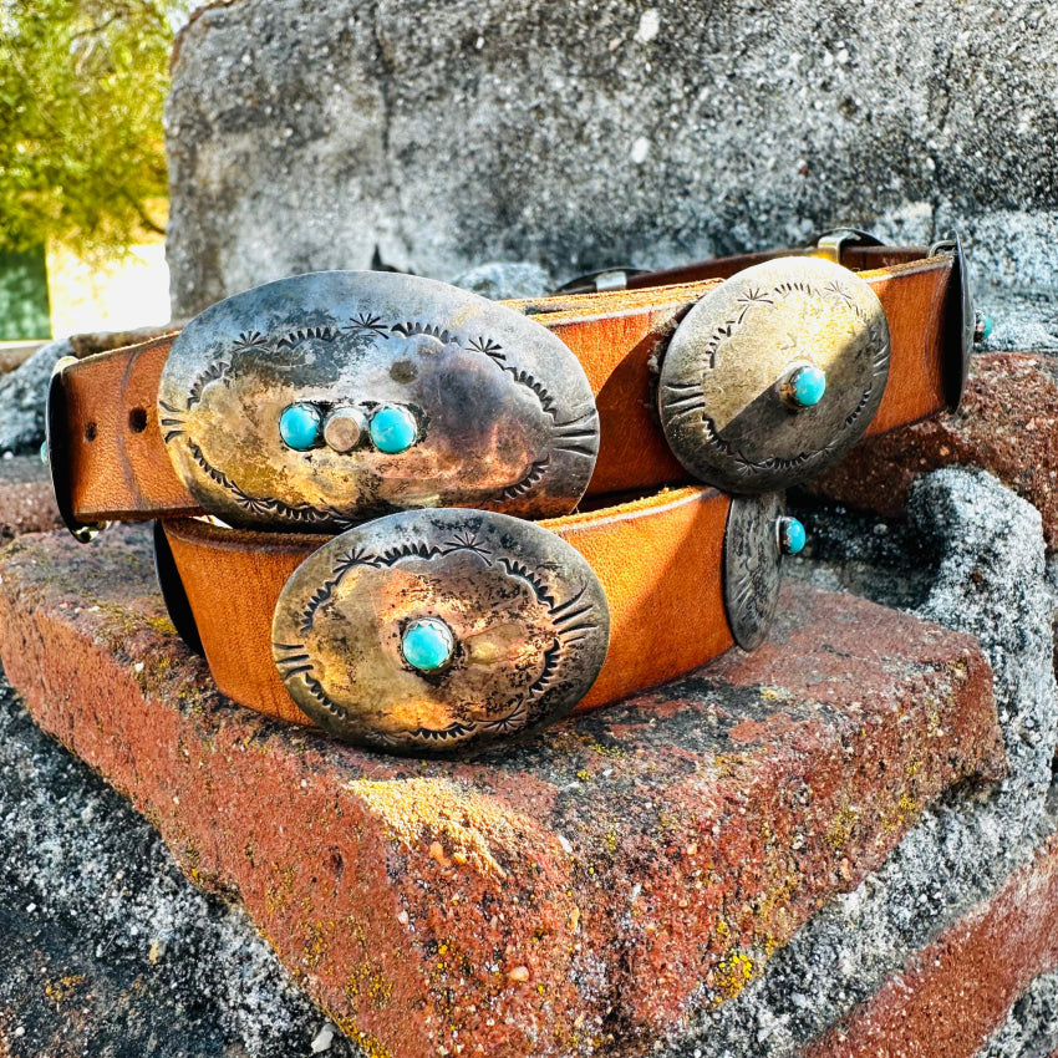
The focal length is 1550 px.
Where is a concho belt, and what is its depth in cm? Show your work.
Position in the image: (496, 473)
Edge pixels: (79, 535), (962, 380)
Apparent span = sqrt((962 - 79)**2 + (535 - 380)**2) = 897 px
Actual span ~ 15.4 cm
Depth = focal length * actual span / apparent span = 1550 * 15.4 / 897 = 26.6 cm
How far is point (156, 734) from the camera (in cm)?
30.2
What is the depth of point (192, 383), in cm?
25.6
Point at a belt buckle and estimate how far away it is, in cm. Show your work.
Position in the image: (371, 406)
Edge pixels: (162, 398), (595, 413)
Apparent span = sqrt((595 - 162)**2 + (413 - 398)**2) = 433 px
Actual span ~ 7.1 cm
Depth = focal length * actual span / apparent span = 1550 * 7.1 / 433 = 25.4 cm
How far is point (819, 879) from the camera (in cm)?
27.5
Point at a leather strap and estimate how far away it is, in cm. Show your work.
Position in the image: (583, 321)
Edge pixels: (60, 446), (956, 321)
Apparent span = sqrt((956 - 60)**2 + (446 - 321)**2) = 905 px
Actual span ~ 17.2 cm
Depth = focal length * actual span / apparent span = 1550 * 17.2 / 905 = 29.5 cm
